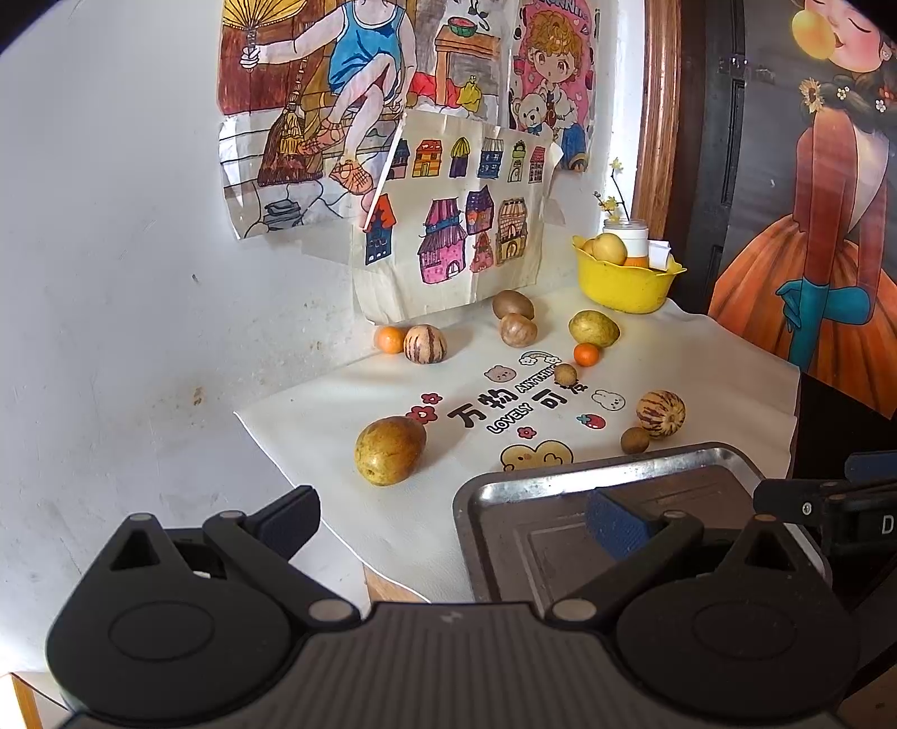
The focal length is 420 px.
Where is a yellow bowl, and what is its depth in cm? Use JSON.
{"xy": [630, 289], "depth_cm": 64.3}
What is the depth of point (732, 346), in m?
0.617
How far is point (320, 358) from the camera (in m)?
0.471
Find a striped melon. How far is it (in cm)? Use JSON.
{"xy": [661, 408], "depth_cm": 38.4}
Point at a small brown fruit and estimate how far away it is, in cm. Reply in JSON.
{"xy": [518, 332], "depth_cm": 54.0}
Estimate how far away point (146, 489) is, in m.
0.359
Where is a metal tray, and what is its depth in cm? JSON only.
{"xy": [527, 548], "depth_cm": 28.7}
